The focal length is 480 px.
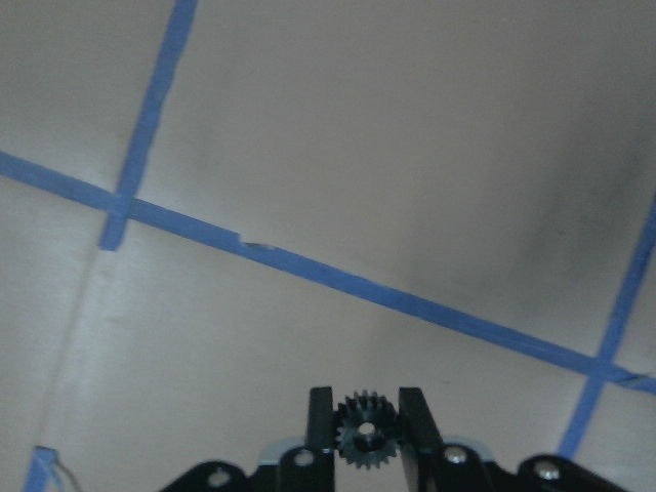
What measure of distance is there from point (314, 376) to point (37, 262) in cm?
13.9

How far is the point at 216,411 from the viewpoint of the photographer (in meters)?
0.23

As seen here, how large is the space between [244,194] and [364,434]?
0.13 meters

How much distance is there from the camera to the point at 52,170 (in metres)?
0.21

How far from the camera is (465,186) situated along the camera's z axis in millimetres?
228

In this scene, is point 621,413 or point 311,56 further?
point 621,413

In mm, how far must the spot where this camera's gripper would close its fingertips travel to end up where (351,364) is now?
73

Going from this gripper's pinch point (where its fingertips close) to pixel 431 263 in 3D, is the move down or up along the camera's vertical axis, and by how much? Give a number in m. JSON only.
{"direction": "up", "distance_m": 0.049}

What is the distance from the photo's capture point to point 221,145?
21.8 centimetres

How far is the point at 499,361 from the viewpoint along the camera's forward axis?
0.24 meters

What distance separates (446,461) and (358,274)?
12.5cm

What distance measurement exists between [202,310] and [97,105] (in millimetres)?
104

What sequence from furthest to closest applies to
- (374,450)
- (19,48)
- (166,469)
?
1. (166,469)
2. (19,48)
3. (374,450)

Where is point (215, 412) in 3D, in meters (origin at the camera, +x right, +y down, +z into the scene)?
(-0.055, 0.081, 0.231)

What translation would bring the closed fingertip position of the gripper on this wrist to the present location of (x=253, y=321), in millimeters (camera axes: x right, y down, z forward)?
(-48, -22, 68)

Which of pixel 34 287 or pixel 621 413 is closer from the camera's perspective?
pixel 34 287

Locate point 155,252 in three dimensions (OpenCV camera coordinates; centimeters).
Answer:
(-8.1, 0.3, 22.1)

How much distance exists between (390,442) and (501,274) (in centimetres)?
13.3

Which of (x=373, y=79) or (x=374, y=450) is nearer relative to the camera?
(x=374, y=450)

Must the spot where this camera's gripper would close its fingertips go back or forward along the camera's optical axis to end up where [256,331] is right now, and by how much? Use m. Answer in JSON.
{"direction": "forward", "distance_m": 0.068}

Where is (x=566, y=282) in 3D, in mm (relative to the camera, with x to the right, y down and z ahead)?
(117, 18, 236)

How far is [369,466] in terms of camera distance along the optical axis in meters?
0.13

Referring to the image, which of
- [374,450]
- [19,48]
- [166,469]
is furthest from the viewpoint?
[166,469]

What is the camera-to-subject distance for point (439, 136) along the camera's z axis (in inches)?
8.84

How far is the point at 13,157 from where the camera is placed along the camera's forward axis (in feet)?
0.70

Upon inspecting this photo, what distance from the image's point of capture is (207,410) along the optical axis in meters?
0.23
